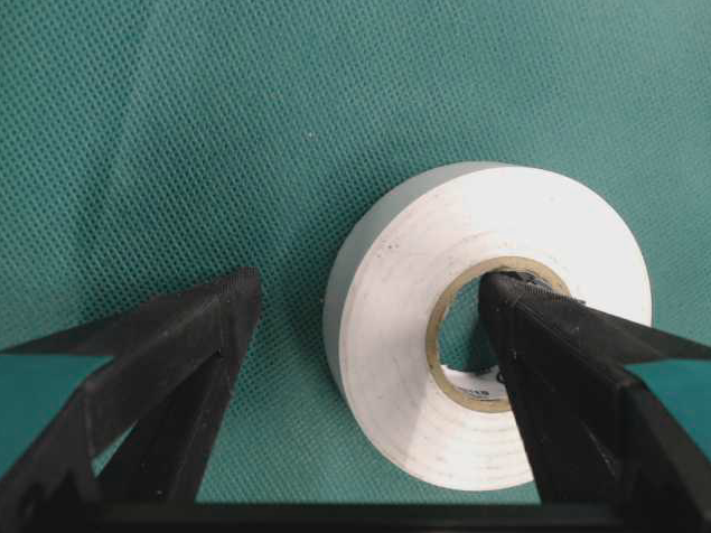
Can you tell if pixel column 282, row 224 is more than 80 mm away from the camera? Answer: yes
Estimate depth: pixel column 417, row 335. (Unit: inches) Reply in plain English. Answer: The estimated depth of pixel column 417, row 335 from the camera is 6.0 in.
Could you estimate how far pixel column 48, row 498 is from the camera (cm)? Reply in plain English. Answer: The distance between the lens and pixel column 48, row 498 is 8.7 cm.
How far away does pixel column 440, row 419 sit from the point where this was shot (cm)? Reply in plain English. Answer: The depth of pixel column 440, row 419 is 15.9 cm.
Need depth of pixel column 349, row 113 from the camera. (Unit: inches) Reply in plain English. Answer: The estimated depth of pixel column 349, row 113 from the camera is 6.1 in.
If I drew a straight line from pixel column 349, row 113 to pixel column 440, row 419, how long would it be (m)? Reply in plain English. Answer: As the crow flies, pixel column 349, row 113 to pixel column 440, row 419 is 0.070 m.
